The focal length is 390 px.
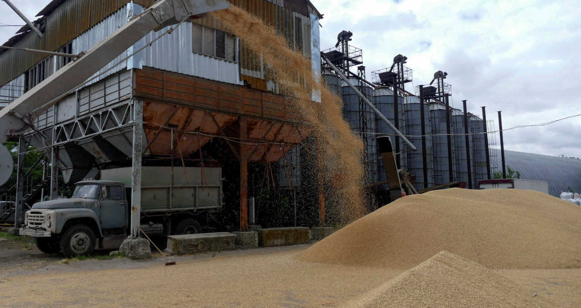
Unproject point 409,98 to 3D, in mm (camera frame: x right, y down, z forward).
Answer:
(9494, -4431, 31406)

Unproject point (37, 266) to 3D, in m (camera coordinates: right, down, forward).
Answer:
(-6.01, 2.69, 9.38)

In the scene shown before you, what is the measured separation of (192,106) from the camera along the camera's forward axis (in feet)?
41.7

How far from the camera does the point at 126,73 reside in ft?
39.1

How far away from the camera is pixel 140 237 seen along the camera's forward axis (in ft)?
36.5

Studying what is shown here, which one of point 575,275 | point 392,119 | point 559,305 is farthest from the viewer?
point 392,119

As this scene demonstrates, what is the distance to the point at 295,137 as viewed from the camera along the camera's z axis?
16.1 meters

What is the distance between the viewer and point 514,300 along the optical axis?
470 cm

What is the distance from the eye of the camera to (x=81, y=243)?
418 inches

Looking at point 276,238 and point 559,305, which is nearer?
point 559,305

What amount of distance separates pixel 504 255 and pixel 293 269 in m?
4.19

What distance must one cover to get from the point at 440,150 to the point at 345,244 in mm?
25510

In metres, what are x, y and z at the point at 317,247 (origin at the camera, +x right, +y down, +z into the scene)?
(0.65, 2.21, 9.30)

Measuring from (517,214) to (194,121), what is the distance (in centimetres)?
977

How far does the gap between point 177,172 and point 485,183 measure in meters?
16.5

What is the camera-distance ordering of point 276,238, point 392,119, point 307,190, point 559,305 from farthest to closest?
1. point 392,119
2. point 307,190
3. point 276,238
4. point 559,305

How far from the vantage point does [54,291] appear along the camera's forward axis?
6.32m

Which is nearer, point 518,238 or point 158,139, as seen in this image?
point 518,238

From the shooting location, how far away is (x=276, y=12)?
16.0 m

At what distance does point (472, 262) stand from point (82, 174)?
14501mm

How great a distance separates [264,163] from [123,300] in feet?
35.6

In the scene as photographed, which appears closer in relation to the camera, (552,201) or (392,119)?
(552,201)

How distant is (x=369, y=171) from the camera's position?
87.5 ft
